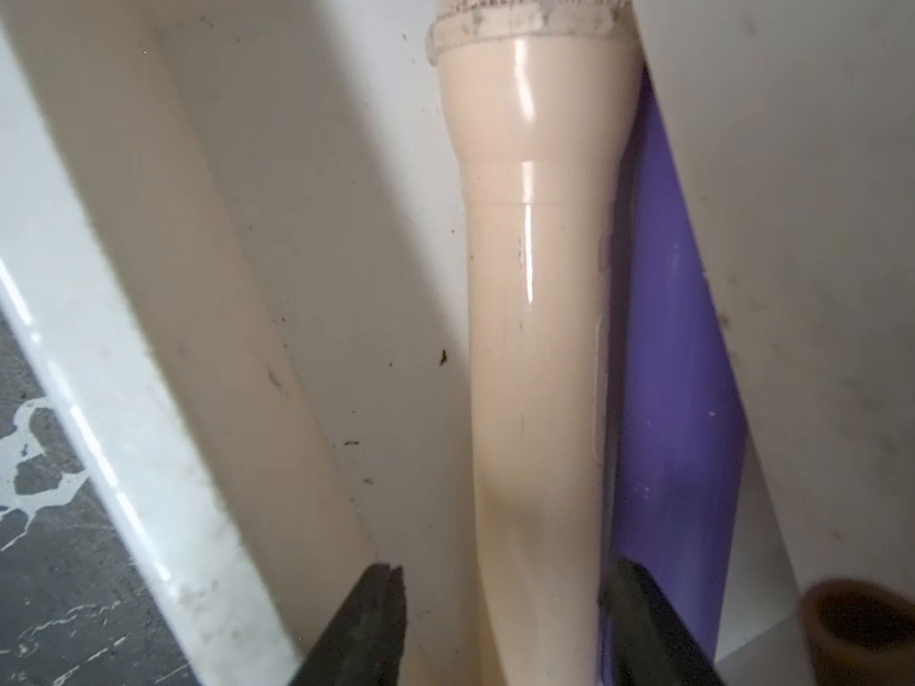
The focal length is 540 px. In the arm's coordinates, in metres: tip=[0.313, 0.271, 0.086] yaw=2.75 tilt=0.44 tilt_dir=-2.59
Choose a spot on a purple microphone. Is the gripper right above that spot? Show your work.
Purple microphone: pixel (670, 379)
Spot straight below the gripper: (512, 545)
Offset right in the image ≈ 0.034 m
Offset up in the image ≈ 0.029 m
Image right, in the arm's axes = (cos(yaw), sin(yaw)) = (cos(2.75), sin(2.75)) = (-0.924, 0.382)
Image up, in the arm's axes = (-sin(yaw), cos(yaw)) = (-0.382, -0.924)
Move = offset right · image right + offset up · image up = 0.034 · (-0.924, 0.382) + 0.029 · (-0.382, -0.924) = (-0.042, -0.014) m
Target = tip + move = (0.313, 0.271) + (-0.042, -0.014) = (0.271, 0.257) m
Distance to move = √((-0.042)² + (-0.014)²) = 0.044 m
Lined up (within 0.02 m)? 0.044 ≥ 0.02, so no
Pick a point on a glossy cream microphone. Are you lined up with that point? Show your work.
Glossy cream microphone: pixel (535, 294)
Spot straight below the gripper: (512, 545)
Offset right in the image ≈ 0.004 m
Offset up in the image ≈ 0.047 m
Image right, in the arm's axes = (cos(yaw), sin(yaw)) = (cos(2.75), sin(2.75)) = (-0.924, 0.382)
Image up, in the arm's axes = (-sin(yaw), cos(yaw)) = (-0.382, -0.924)
Move = offset right · image right + offset up · image up = 0.004 · (-0.924, 0.382) + 0.047 · (-0.382, -0.924) = (-0.022, -0.042) m
Target = tip + move = (0.313, 0.271) + (-0.022, -0.042) = (0.291, 0.229) m
Distance to move = √((-0.022)² + (-0.042)²) = 0.047 m
Lined up (within 0.02 m)? 0.047 ≥ 0.02, so no
